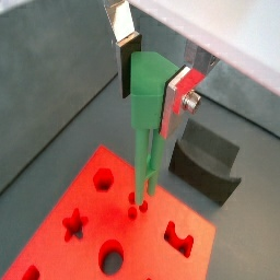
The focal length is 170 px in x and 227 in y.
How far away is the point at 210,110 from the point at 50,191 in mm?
426

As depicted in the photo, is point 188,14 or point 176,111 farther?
point 176,111

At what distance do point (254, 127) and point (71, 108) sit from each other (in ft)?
1.574

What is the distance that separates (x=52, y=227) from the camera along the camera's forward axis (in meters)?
0.254

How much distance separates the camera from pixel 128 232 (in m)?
0.257

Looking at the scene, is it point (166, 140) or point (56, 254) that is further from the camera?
point (166, 140)

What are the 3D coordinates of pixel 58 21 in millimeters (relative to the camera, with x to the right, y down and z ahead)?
(-187, -216, 407)

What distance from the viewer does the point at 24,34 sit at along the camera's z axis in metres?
0.357

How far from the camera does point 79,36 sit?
1.453 feet

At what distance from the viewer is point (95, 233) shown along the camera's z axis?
25.4 cm

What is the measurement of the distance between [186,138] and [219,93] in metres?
0.163

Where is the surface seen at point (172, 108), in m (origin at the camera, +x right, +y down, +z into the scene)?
(0.026, -0.018, 0.126)

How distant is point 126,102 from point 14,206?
1.005 feet

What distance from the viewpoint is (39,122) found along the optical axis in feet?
1.224

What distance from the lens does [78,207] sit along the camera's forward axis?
0.272 metres

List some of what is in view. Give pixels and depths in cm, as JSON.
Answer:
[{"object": "red block", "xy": [88, 224], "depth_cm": 25.9}]

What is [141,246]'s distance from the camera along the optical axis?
0.249 metres

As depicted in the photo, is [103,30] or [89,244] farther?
[103,30]
